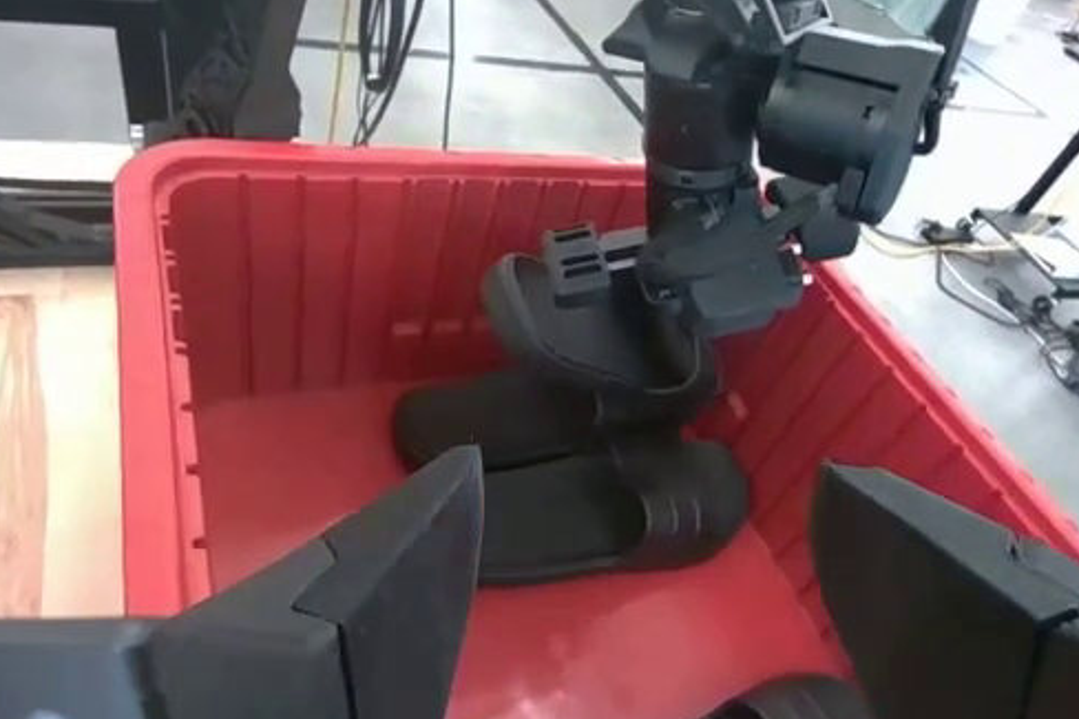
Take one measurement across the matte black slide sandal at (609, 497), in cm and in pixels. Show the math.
True size ≈ 8.8 cm
Edge pixels: (605, 453), (617, 570)
Size in pixels = sqrt((617 - 605)^2 + (570 - 453)^2) = 118 px
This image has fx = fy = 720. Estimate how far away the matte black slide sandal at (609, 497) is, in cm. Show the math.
Depth = focal length * true size / size in pixels = 720 * 8.8 / 118 = 53.7 cm
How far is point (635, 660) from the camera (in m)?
0.473
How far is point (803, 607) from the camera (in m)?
0.535
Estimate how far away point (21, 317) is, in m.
0.532
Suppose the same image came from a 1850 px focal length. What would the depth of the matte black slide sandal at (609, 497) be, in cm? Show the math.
Depth = focal length * true size / size in pixels = 1850 * 8.8 / 118 = 138.0 cm
